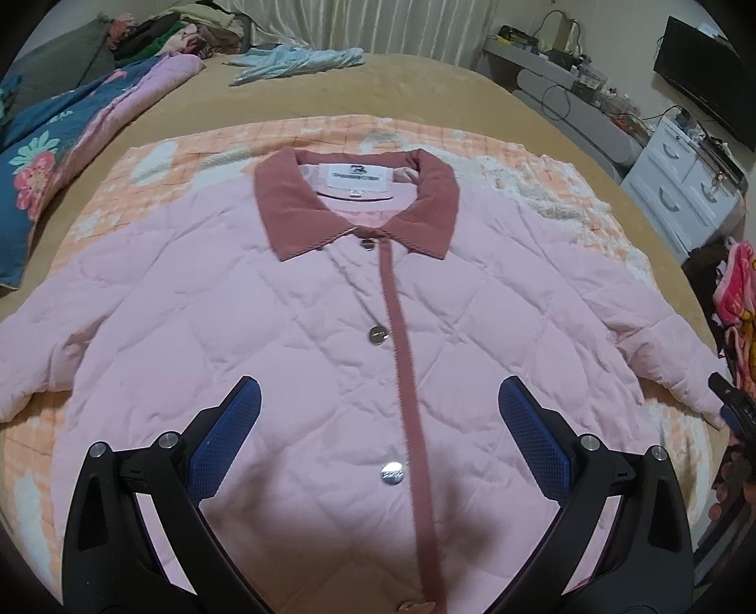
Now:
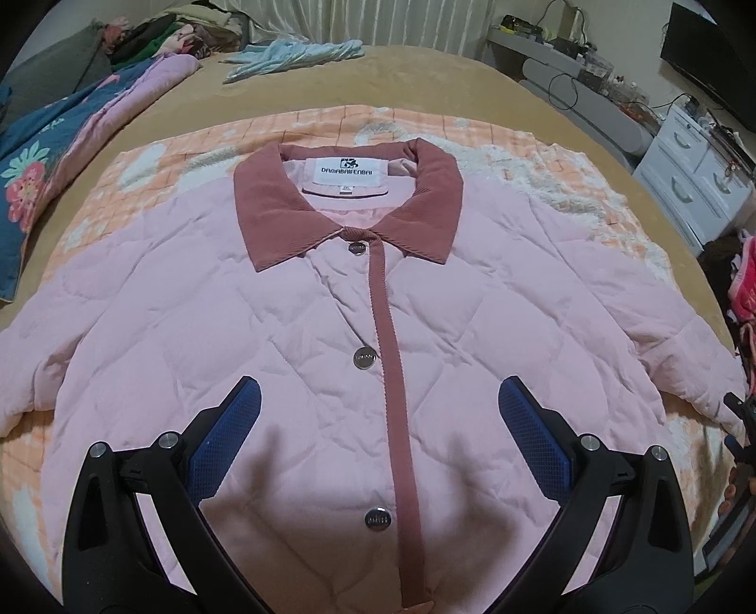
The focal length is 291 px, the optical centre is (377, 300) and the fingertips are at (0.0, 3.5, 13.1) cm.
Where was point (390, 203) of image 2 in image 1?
[395, 206]
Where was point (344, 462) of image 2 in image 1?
[363, 422]
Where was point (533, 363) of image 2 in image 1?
[521, 344]
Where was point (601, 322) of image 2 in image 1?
[581, 313]
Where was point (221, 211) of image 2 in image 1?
[243, 207]
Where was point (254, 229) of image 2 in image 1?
[276, 224]
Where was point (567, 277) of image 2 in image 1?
[550, 274]
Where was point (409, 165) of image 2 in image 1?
[412, 173]
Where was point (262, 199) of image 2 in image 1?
[283, 198]
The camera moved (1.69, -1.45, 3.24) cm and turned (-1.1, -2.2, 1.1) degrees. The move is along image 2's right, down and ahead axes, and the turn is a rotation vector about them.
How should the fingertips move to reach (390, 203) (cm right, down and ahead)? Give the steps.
In image 1: (395, 206)
Lens distortion: small
Corrected for the turn = (395, 206) rotated by (1.1, 2.2, -1.1) degrees = (405, 199)
Disparity in x = 405 − 390 = 15 px
Pixels from centre = 405 − 377 = 28 px
Depth = (focal length × move right − pixels from centre × move ahead) ÷ disparity = (291 × 1.69 − 28 × 3.24) ÷ 15 = (491.79 − 90.72) ÷ 15 = 401.07 ÷ 15 = 26.7 cm
Right of the camera ≈ 1.2 cm
Down from the camera ≈ -9.3 cm
Offset = (right, down, depth) − fingertips = (1.2, -9.3, 26.7) − (0.0, 3.5, 13.1) = (1.2, -12.8, 13.6) cm
Between the fingers? no
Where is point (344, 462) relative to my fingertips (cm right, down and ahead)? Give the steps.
In image 1: (363, 422)
Lens distortion: too large to triangulate
Depth ≈ 13.9 cm
Right of the camera ≈ -1.8 cm
Down from the camera ≈ 8.7 cm
Offset = (right, down, depth) − fingertips = (-1.8, 8.7, 13.9) − (0.0, 3.5, 13.1) = (-1.8, 5.2, 0.8) cm
Between the fingers? no
